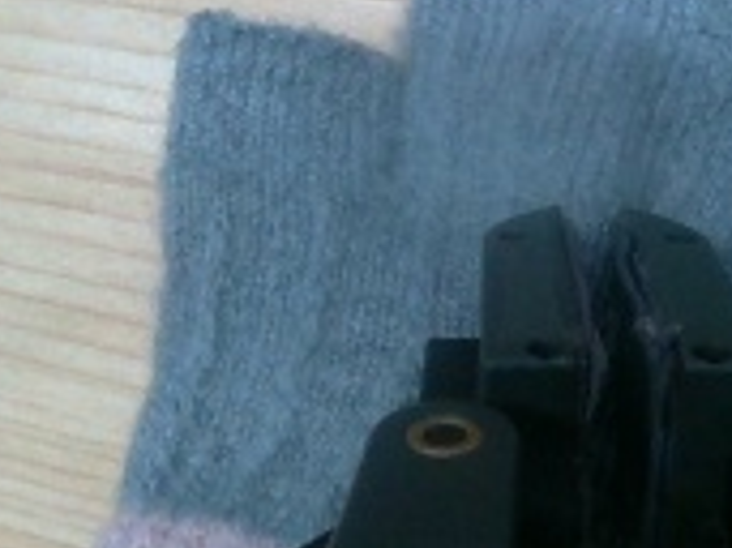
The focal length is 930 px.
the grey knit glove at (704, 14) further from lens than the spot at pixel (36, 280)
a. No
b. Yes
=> a. No
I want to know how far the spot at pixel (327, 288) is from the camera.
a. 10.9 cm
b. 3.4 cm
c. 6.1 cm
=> a. 10.9 cm
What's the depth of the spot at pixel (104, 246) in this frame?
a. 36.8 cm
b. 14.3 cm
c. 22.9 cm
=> b. 14.3 cm
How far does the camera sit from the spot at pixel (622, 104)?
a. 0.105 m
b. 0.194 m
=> a. 0.105 m
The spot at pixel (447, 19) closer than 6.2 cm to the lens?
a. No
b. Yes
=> a. No
